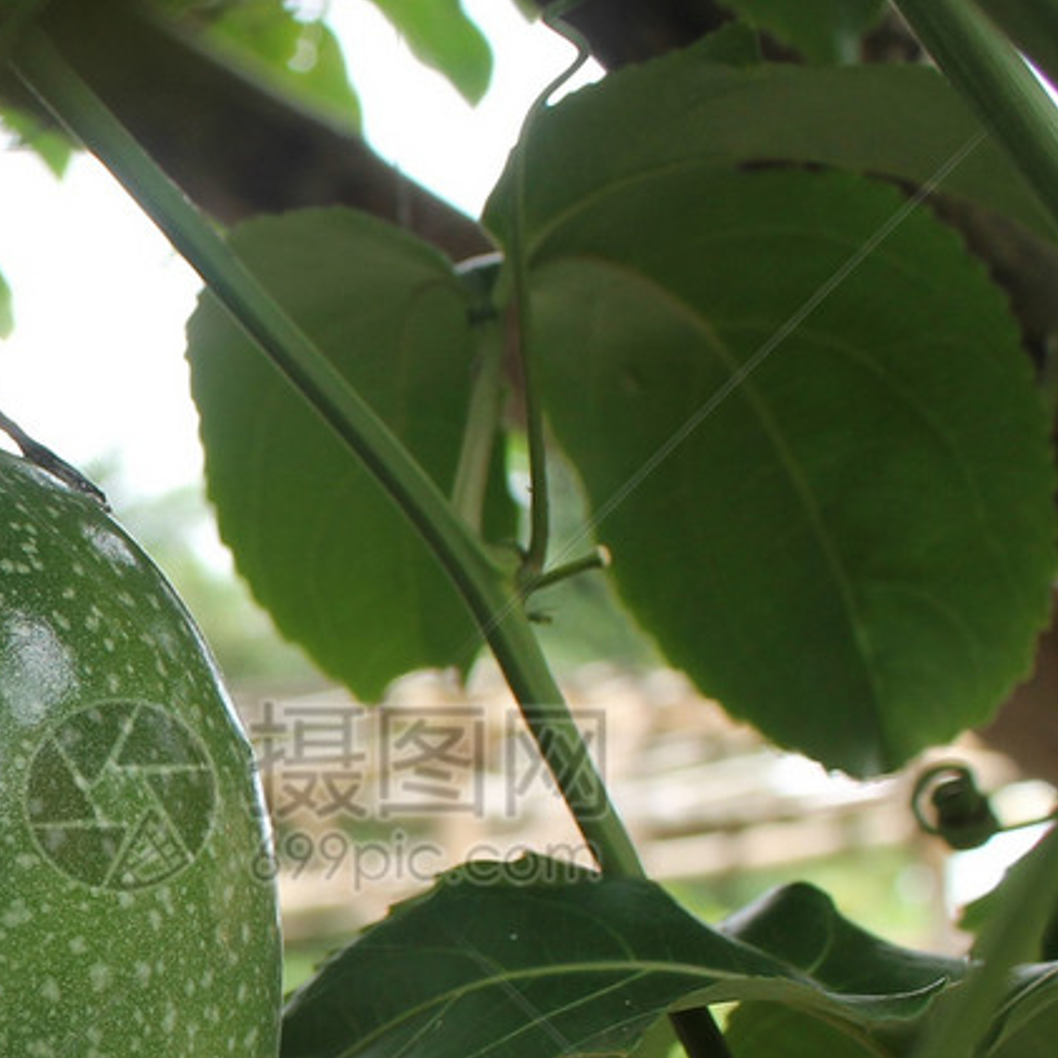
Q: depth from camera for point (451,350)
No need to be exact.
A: Depth: 35 centimeters.
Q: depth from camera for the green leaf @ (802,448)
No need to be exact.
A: Depth: 32 centimeters.
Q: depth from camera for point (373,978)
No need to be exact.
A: Depth: 26 centimeters.
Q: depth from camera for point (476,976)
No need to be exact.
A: Depth: 26 centimeters.
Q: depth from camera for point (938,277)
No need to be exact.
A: Depth: 31 centimeters.
